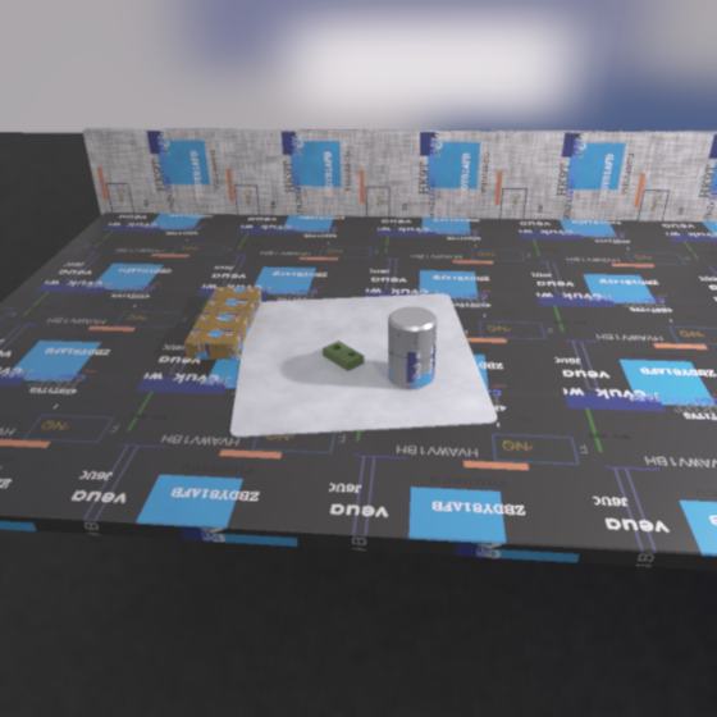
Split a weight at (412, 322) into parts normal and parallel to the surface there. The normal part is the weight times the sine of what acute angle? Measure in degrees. 88
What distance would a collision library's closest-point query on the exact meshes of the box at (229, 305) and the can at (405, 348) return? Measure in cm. 25.9
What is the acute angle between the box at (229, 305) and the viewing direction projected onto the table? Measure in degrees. 5
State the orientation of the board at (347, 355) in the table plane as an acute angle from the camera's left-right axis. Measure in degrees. 49
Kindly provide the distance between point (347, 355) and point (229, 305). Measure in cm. 27.0
